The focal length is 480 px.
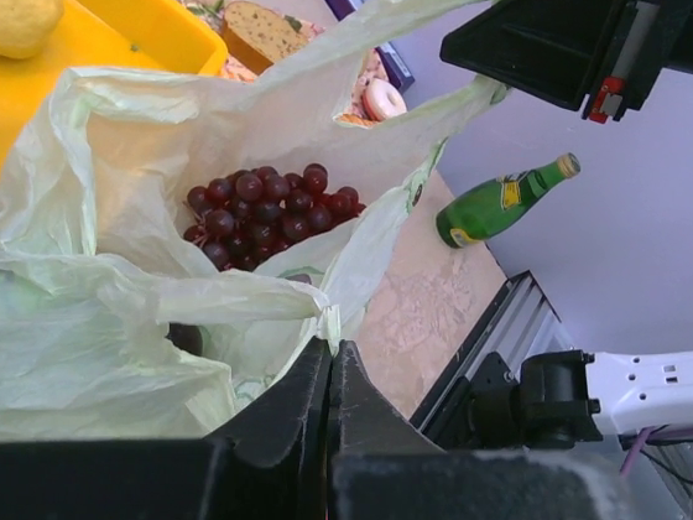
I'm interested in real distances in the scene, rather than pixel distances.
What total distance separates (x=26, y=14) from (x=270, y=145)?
0.195 m

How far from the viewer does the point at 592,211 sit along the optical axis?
0.666 metres

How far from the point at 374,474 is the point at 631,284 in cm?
76.1

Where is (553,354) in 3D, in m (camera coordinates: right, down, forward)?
(0.203, 0.093, 0.463)

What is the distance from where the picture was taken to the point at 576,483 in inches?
1.25

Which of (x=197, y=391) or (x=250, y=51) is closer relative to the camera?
(x=197, y=391)

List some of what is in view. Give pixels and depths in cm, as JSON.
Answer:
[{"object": "green bottle", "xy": [501, 199], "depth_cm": 58.1}]

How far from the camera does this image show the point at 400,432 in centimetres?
7.9

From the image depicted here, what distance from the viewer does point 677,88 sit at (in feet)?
1.820

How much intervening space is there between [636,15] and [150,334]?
24.7cm

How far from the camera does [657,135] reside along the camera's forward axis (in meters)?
0.585

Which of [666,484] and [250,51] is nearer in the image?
[250,51]

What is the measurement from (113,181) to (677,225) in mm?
654

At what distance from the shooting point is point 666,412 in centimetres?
39.0

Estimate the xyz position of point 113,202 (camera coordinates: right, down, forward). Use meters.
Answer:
(-0.148, -0.036, 0.309)

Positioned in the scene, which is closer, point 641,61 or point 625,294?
point 641,61

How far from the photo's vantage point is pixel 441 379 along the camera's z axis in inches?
21.48

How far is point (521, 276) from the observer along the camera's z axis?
0.755m
